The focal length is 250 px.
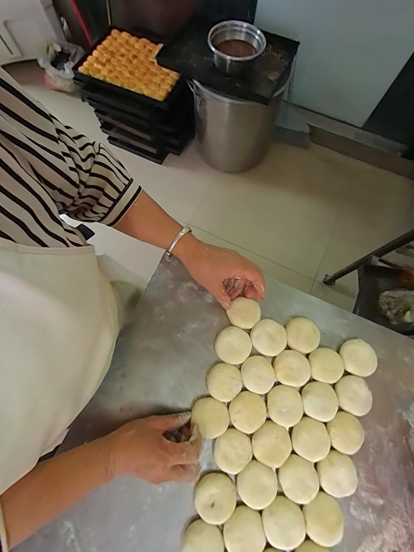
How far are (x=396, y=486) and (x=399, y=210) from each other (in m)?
1.451

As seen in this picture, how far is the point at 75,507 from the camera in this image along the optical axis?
1.255ft

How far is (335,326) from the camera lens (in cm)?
45.3

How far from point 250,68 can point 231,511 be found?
4.960ft

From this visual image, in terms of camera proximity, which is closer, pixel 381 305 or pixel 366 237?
pixel 381 305

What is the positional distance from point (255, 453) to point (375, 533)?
0.204 m

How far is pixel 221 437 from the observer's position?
1.282 feet

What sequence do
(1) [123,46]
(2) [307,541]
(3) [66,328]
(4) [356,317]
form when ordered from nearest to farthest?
(3) [66,328], (2) [307,541], (4) [356,317], (1) [123,46]

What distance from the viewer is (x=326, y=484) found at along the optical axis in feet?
1.224

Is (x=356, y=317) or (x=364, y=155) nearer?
(x=356, y=317)

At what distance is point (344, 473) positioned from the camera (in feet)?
1.222

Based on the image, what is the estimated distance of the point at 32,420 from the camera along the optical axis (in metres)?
0.230

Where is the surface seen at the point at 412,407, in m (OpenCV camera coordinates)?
(0.345, 0.220, 0.419)

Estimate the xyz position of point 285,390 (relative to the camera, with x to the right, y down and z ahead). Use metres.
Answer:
(0.128, 0.187, 0.407)

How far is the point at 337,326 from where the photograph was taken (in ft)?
1.489

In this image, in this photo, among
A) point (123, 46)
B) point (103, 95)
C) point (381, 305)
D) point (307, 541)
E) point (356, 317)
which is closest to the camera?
point (307, 541)

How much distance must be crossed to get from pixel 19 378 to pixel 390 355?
0.538 meters

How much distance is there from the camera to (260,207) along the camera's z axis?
1.741 metres

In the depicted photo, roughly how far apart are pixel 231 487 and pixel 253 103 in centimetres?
135.2

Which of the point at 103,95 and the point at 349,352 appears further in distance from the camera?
the point at 103,95

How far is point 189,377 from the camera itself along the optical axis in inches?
16.86

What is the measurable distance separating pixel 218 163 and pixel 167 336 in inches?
55.24

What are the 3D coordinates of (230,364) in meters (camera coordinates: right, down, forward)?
(0.039, 0.149, 0.420)
